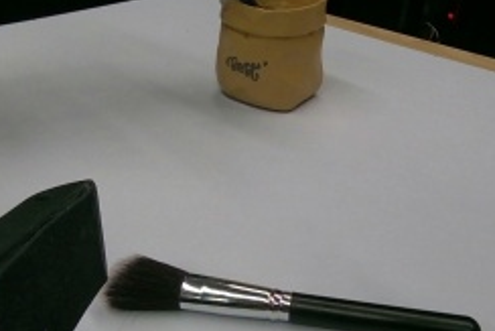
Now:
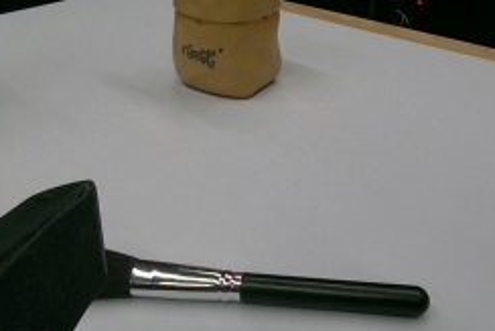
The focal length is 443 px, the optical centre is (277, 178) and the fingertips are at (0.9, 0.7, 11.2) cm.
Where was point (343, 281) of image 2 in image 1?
[393, 307]
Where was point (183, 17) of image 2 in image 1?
[230, 29]
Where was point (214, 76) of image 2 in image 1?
[256, 88]
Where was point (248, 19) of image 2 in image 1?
[295, 34]
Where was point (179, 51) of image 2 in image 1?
[223, 62]
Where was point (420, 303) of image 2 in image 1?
out of view
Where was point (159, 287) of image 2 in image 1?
[208, 302]
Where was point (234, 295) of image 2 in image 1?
[282, 315]
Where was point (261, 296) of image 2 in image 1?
[309, 317]
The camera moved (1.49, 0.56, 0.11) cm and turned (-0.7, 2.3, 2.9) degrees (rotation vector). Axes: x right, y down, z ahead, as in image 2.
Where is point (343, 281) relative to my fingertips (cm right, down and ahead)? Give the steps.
In image 1: (393, 307)
Lens distortion: small
With the camera's turn undone = (393, 307) rotated by (0.7, -2.3, -2.9) degrees = (380, 294)
Shift in x = 380 - 343 = 37 px
Pixels from centre = 380 - 277 = 103 px
Depth = (focal length × move right - pixels from centre × move ahead) / shift = (443 × 1.49 - 103 × 0.11) / 37 = (660.07 - 11.33) / 37 = 648.74 / 37 = 17.5 cm
Right of the camera = (x - centre x) × depth / focal length = (343 - 277) × 17.5 / 443 = 2.6 cm
Down from the camera = (y - centre y) × depth / focal length = (281 - 178) × 17.5 / 443 = 4.1 cm
Offset = (right, down, depth) - fingertips = (2.6, 4.1, 17.5) - (0.9, 0.7, 11.2) = (1.7, 3.4, 6.3) cm
Between the fingers? no
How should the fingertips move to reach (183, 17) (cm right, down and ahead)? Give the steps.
In image 1: (230, 29)
Lens distortion: small
With the camera's turn undone = (230, 29) rotated by (0.7, -2.3, -2.9) degrees = (204, 25)
Shift in x = 204 - 183 = 21 px
Pixels from centre = 204 - 277 = -73 px
Depth = (focal length × move right - pixels from centre × move ahead) / shift = (443 × 1.49 - (-73) × 0.11) / 21 = (660.07 - (-8.03)) / 21 = 668.1 / 21 = 31.8 cm
Right of the camera = (x - centre x) × depth / focal length = (183 - 277) × 31.8 / 443 = -6.7 cm
Down from the camera = (y - centre y) × depth / focal length = (17 - 178) × 31.8 / 443 = -11.6 cm
Offset = (right, down, depth) - fingertips = (-6.7, -11.6, 31.8) - (0.9, 0.7, 11.2) = (-7.6, -12.3, 20.6) cm
Between the fingers? no
